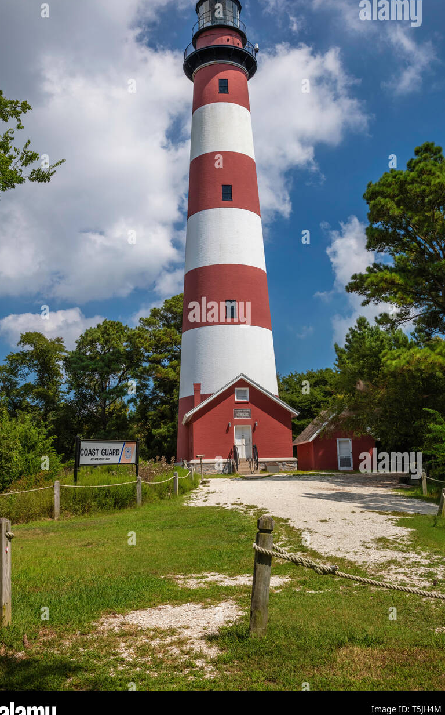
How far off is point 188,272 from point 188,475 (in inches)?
465

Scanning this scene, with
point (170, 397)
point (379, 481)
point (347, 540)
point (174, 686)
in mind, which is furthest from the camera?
point (170, 397)

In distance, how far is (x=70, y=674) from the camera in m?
4.32

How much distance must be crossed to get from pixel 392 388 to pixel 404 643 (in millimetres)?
15455

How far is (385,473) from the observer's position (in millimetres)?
27954

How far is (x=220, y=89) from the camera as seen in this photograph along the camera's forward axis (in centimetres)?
2906

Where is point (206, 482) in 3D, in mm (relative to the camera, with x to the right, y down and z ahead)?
(-647, 5028, 21584)

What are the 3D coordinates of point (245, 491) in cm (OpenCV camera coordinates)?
(78, 445, 1780)

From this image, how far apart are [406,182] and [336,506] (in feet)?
33.3

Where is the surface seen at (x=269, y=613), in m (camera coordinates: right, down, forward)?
(0.50, 2.73, 5.75)

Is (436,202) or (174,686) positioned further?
(436,202)

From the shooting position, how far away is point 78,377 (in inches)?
1636

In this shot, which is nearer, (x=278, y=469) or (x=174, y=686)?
(x=174, y=686)

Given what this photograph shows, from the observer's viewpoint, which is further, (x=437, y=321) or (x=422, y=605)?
(x=437, y=321)

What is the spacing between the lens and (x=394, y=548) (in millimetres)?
9344

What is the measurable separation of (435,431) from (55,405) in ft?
107

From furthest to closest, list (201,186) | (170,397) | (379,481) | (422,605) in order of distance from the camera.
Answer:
(170,397), (201,186), (379,481), (422,605)

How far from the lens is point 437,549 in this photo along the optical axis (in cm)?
916

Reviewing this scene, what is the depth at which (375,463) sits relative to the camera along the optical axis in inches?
1236

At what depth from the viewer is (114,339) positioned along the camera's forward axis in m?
42.0

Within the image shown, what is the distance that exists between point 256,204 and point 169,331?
14.4m

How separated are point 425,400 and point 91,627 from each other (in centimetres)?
1673

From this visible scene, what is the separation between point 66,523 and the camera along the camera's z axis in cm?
1289
